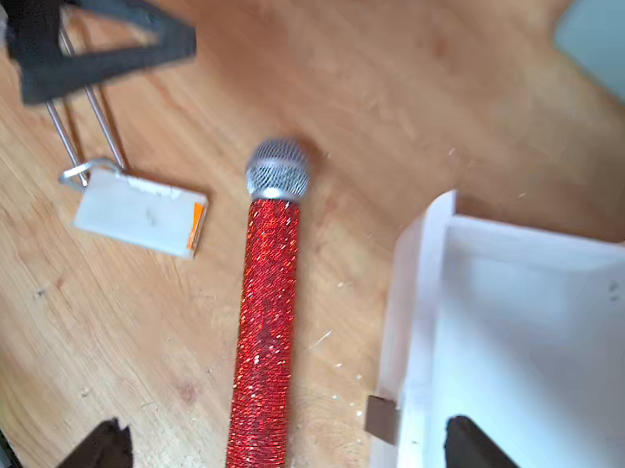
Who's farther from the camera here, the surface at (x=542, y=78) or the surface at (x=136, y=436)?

the surface at (x=542, y=78)

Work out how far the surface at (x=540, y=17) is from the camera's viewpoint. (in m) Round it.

0.38 m

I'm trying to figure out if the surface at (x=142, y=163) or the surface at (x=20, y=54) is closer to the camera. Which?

the surface at (x=20, y=54)

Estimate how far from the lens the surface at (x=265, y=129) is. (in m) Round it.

0.34 m

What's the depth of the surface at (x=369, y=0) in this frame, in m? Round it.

0.38 m

